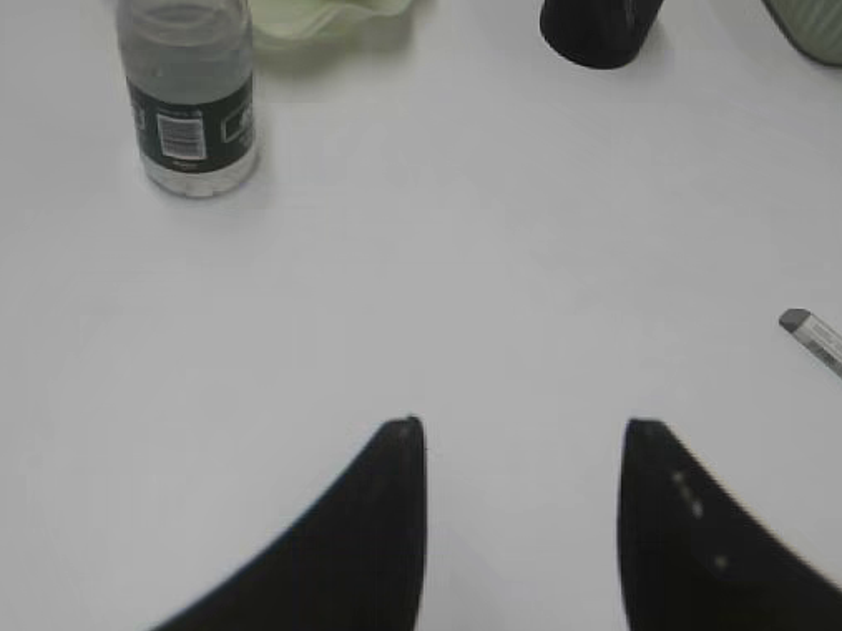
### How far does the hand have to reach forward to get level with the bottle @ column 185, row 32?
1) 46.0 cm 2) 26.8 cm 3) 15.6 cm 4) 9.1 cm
2)

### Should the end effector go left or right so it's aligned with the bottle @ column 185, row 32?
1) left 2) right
1)

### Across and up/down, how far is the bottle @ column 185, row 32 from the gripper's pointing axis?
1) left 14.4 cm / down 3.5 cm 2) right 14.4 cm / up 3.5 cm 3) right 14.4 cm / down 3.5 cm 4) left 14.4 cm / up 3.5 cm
4)

